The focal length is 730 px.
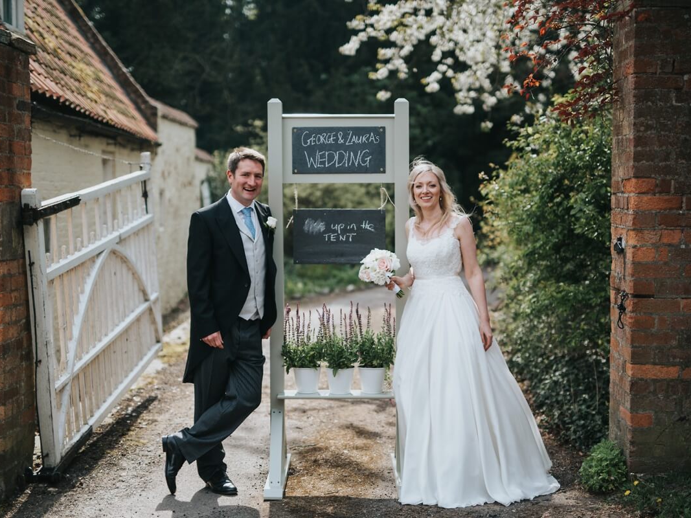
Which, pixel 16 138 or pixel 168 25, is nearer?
pixel 16 138

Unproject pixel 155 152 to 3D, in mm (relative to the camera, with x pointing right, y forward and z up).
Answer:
(-3210, 12375, 1802)

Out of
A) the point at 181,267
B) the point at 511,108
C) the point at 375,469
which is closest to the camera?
the point at 375,469

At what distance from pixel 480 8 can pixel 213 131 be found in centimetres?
2090

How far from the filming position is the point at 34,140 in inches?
289

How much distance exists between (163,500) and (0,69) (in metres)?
2.81

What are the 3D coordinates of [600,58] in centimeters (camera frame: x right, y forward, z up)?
(177, 507, 139)

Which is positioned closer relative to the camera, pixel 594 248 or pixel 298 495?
pixel 298 495

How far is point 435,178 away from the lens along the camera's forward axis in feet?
15.5

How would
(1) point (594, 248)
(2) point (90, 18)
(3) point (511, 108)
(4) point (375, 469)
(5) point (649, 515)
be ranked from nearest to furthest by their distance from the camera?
(5) point (649, 515)
(4) point (375, 469)
(1) point (594, 248)
(3) point (511, 108)
(2) point (90, 18)

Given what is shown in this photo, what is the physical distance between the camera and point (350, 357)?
4.89 m

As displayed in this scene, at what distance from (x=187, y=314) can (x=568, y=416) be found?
8454mm

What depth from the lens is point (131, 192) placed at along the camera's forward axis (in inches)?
275

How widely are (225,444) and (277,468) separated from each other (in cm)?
127

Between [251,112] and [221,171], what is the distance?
10.2 m

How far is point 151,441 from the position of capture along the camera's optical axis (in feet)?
19.4

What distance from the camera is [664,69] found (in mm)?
4257

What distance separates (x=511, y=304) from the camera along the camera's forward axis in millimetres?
7839

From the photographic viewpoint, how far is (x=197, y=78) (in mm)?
27918

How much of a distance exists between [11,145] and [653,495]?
170 inches

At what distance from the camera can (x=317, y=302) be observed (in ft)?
46.2

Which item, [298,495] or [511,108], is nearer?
[298,495]

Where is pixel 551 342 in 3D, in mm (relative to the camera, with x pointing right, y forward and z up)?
(2012, 7127, -819)
